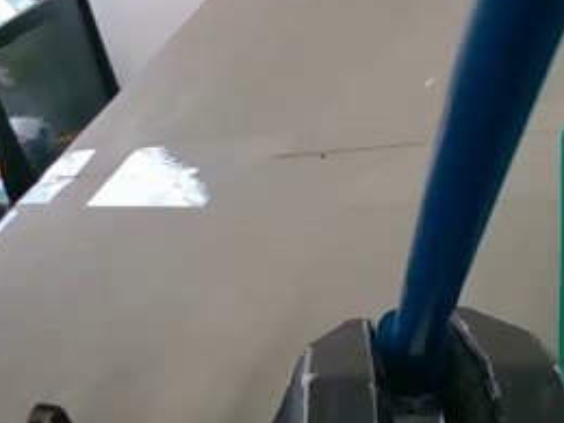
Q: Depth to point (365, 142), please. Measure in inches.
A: It's 16.4 in away.
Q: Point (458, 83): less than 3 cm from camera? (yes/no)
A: no
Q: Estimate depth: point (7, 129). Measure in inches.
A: That's 43.1 in.
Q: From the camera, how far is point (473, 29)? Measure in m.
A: I'd say 0.062 m.
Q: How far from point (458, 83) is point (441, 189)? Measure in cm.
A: Around 0.9 cm, point to point.
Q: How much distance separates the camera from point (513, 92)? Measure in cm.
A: It's 6.2 cm away.
